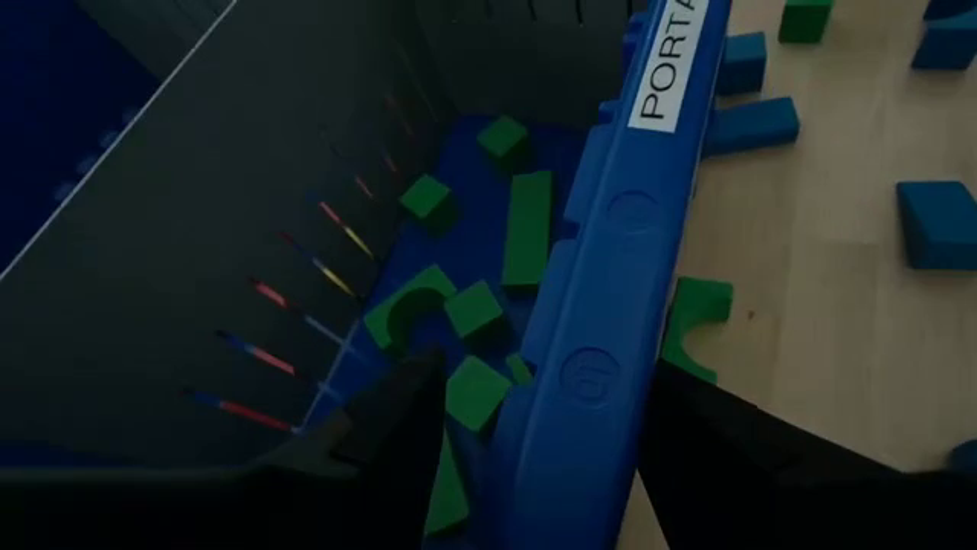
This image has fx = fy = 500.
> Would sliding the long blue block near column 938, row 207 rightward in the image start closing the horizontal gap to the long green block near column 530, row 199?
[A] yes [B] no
[B]
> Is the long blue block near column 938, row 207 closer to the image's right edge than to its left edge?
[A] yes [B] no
[A]
